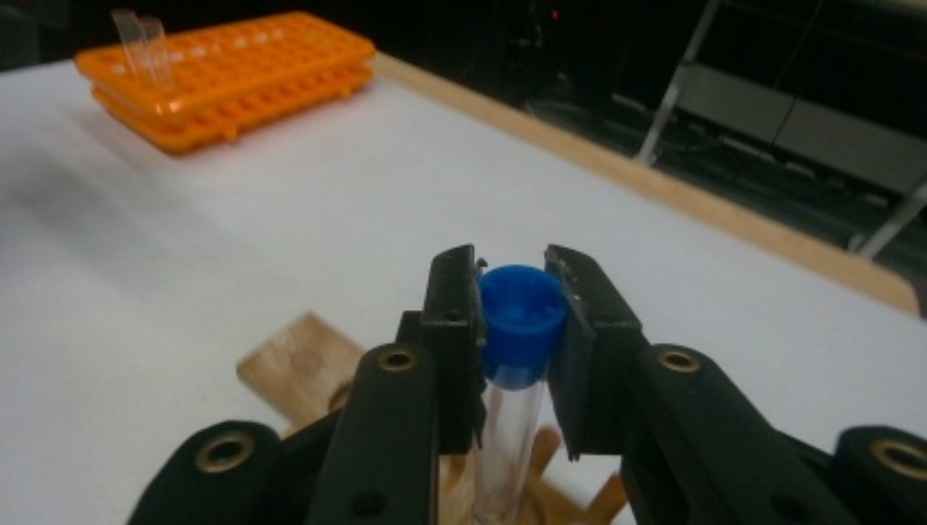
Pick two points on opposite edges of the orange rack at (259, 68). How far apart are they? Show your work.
Real span ≈ 23.8 cm
Edge pixels: (105, 106), (368, 58)
Span in the image = √((368 − 105)² + (106 − 58)²) = 267 px
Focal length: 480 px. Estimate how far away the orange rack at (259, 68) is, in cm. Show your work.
Distance from the camera = focal length × real span / span in the image = 480 × 23.8 / 267 = 42.8 cm
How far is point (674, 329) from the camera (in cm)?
33.0
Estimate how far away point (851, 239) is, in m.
1.580
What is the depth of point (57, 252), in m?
0.301
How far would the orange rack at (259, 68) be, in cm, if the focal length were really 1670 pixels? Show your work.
Distance from the camera = focal length × real span / span in the image = 1670 × 23.8 / 267 = 148.9 cm
